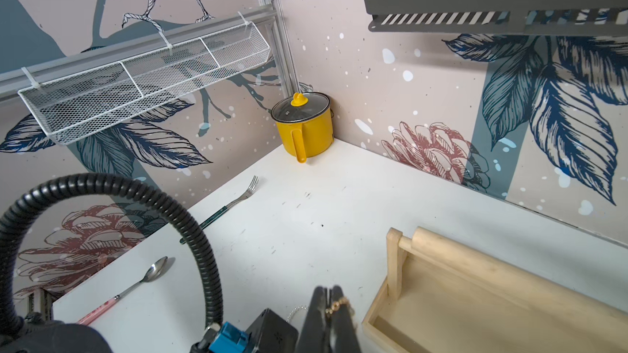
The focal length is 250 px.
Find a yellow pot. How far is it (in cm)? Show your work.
Position in the image: (301, 113)
Opposite edges: (280, 136), (330, 115)
Size in pixels = √((330 - 280)² + (136 - 115)²) = 54 px
Real size ≈ 14.9 cm
Depth = focal length · real size / size in pixels = 250 · 14.9 / 54 = 69.0 cm
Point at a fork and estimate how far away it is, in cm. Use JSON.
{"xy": [245, 195], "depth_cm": 63.1}
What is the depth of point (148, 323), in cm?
42.4
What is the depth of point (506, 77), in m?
0.428
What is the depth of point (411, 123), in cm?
59.9
